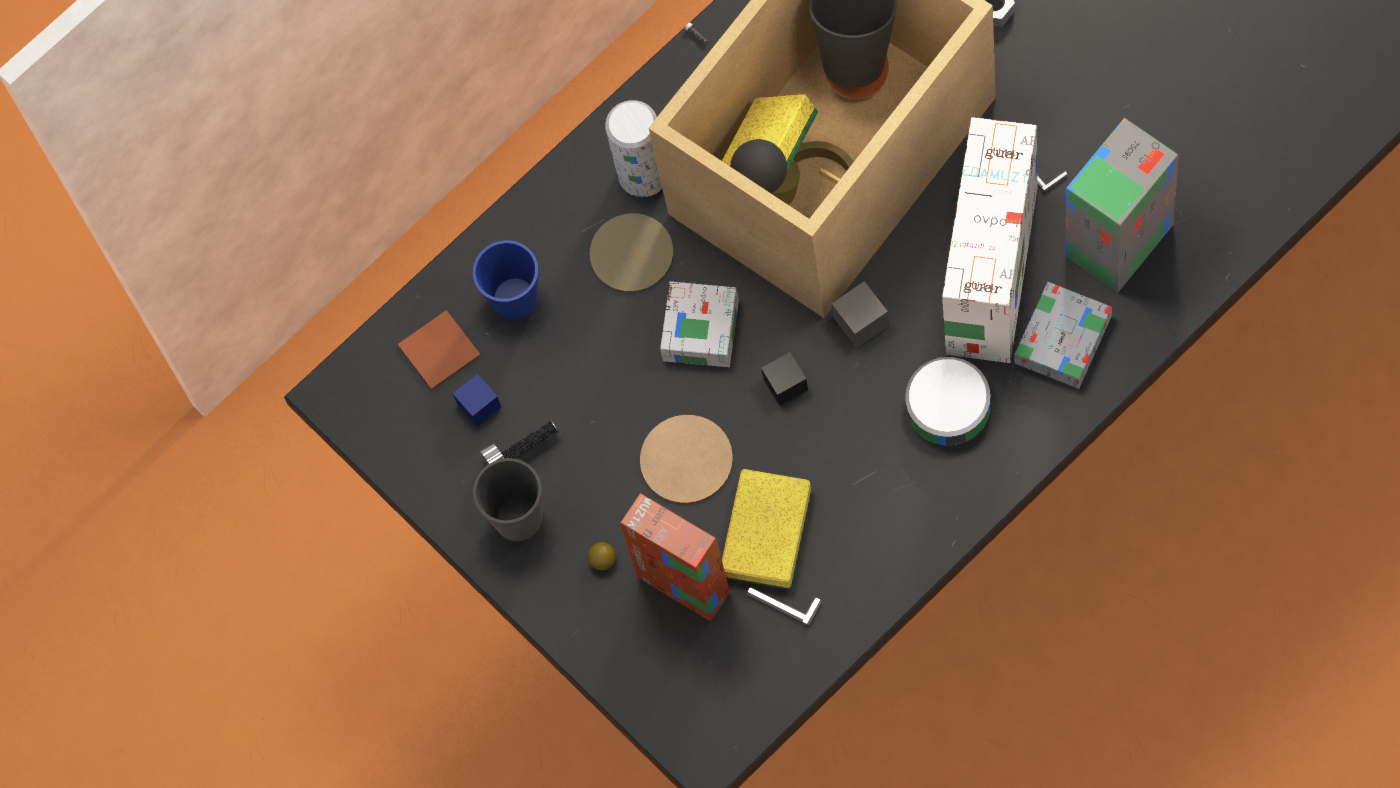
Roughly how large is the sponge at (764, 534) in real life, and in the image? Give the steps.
True size ≈ 11.4 cm
Edge pixels: (754, 583), (777, 475)
Apparent size = √((777 − 754)² + (583 − 475)²) = 110 px
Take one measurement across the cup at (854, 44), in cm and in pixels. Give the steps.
True size ≈ 7.0 cm
Edge pixels: (818, 44), (888, 44)
Apparent size = 888 − 818 = 70 px
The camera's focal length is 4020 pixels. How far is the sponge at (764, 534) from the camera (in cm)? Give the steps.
Depth = focal length × true size ÷ apparent size = 4020 × 11.4 ÷ 110 = 416.6 cm
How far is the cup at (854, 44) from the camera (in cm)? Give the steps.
Depth = focal length × true size ÷ apparent size = 4020 × 7.0 ÷ 70 = 402.0 cm
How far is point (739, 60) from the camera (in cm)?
402.3
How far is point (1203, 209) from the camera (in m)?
4.109
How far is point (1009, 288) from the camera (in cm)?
392.4
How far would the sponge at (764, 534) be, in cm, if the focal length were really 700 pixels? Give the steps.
Depth = focal length × true size ÷ apparent size = 700 × 11.4 ÷ 110 = 72.5 cm
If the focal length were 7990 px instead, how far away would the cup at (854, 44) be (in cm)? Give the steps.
Depth = focal length × true size ÷ apparent size = 7990 × 7.0 ÷ 70 = 799.0 cm
